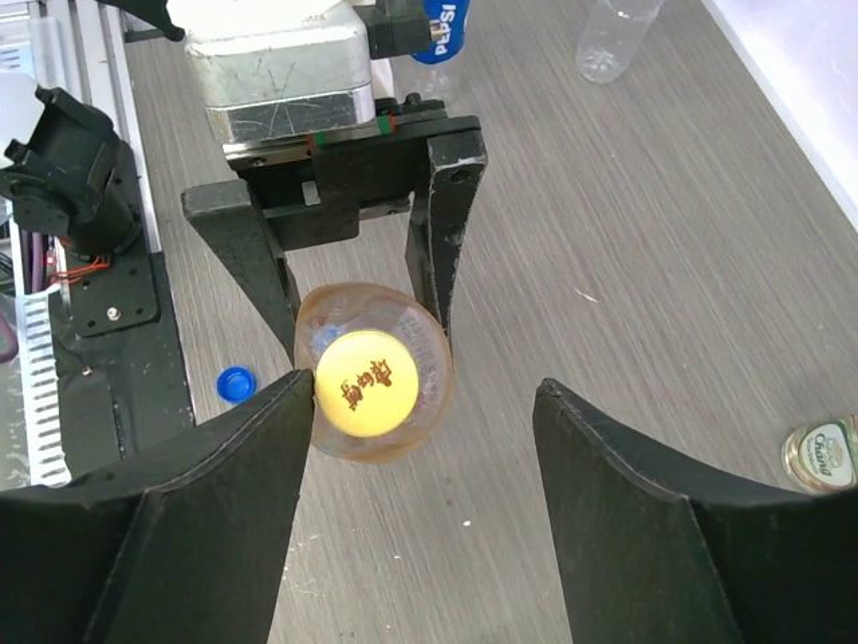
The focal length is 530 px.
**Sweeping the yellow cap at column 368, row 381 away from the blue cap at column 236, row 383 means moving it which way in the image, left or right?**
right

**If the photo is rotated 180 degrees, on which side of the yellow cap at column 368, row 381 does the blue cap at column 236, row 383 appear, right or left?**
right

